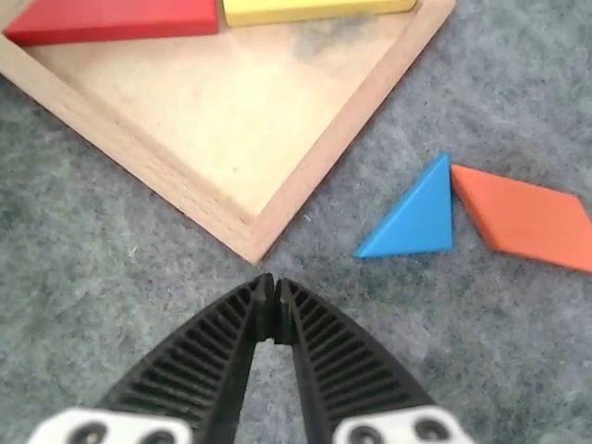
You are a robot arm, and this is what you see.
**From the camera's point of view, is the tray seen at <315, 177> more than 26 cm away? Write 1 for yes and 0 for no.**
0

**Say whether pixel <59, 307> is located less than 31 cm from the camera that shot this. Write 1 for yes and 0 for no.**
1

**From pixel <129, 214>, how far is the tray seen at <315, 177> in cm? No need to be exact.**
7 cm.

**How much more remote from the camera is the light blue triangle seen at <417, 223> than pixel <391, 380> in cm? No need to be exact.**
6 cm.

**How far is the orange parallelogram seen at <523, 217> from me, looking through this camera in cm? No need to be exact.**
15 cm.

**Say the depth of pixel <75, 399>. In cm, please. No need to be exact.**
14 cm.

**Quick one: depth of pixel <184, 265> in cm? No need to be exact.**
15 cm.

